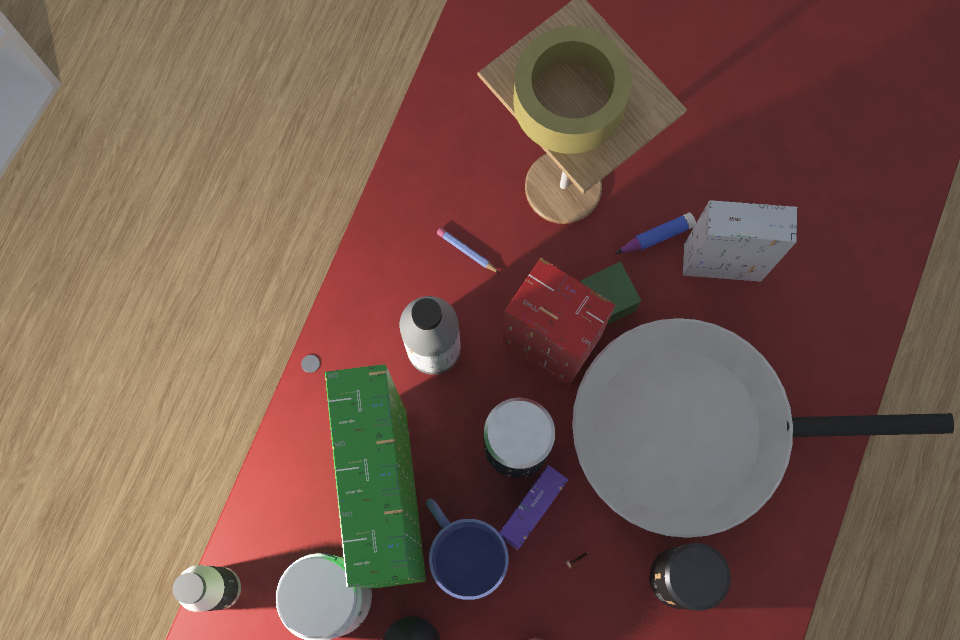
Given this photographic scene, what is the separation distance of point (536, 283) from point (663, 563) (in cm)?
31.4

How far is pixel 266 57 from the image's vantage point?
2184 mm

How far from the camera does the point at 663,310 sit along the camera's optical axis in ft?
4.456

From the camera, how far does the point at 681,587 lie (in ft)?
3.838

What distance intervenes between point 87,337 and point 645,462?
1.159 meters

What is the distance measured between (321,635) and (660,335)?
49.3cm

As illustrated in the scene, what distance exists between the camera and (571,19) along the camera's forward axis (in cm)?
113.8

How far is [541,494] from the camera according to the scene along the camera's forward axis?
124.5 centimetres

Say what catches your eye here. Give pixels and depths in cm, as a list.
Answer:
- bottle [431, 334]: 119.8 cm
- mug [467, 556]: 129.3 cm

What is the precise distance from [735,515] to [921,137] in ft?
1.685

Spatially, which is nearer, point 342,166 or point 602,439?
point 602,439

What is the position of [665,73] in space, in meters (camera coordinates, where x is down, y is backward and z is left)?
(-0.298, -1.424, -0.224)

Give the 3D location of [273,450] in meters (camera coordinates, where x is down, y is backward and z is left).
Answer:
(0.147, -1.324, 0.232)

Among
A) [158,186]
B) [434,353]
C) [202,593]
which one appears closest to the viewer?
[202,593]

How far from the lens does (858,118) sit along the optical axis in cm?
141.0

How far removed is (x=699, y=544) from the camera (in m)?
1.182

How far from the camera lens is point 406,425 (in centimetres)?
129.6

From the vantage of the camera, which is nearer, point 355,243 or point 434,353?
point 434,353
